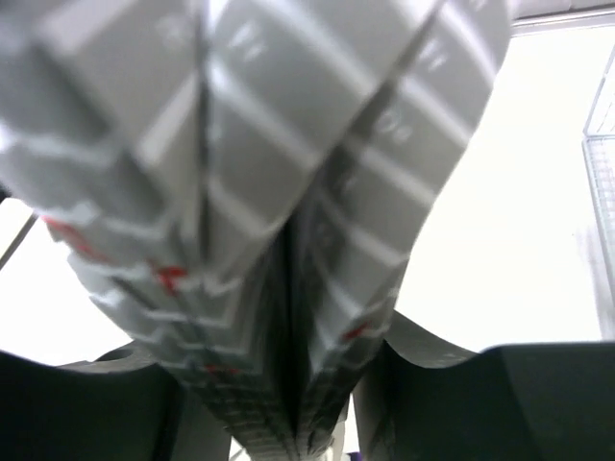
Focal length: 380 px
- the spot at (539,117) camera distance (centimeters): 45
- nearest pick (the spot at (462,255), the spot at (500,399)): spot at (500,399)
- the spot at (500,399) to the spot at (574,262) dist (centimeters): 40
